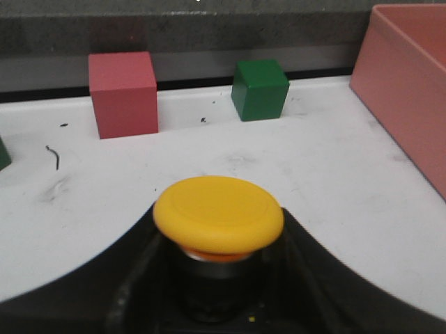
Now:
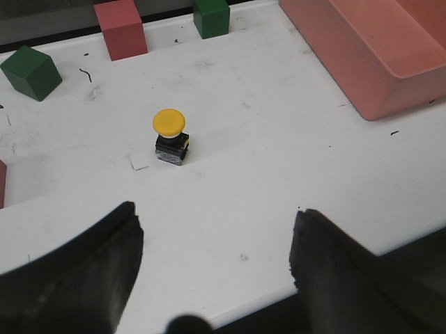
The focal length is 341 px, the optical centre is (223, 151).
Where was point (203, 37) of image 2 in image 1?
[242, 119]
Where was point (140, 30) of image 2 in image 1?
[151, 98]
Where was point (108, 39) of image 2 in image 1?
[99, 106]
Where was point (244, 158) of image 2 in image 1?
out of view
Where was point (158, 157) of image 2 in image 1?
out of view
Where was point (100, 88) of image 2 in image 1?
[68, 182]
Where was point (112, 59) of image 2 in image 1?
[101, 136]
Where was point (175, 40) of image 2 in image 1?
[202, 119]
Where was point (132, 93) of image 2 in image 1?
[119, 196]
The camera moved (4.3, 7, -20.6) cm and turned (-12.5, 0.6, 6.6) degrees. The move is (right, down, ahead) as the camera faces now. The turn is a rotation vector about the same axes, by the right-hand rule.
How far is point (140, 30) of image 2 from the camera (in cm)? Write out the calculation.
Same point in image 1: (151, 98)
Lens distortion: small
Without the rotation = (151, 98) rotated by (12.5, -0.6, -6.6) degrees = (133, 27)
Disparity in x = 133 - 140 = -7 px, too small to triangulate
Estimated depth ≈ 51.2 cm
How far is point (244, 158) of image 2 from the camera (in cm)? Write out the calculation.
Same point in image 1: out of view, so can't triangulate
Estimated depth ≈ 46.0 cm
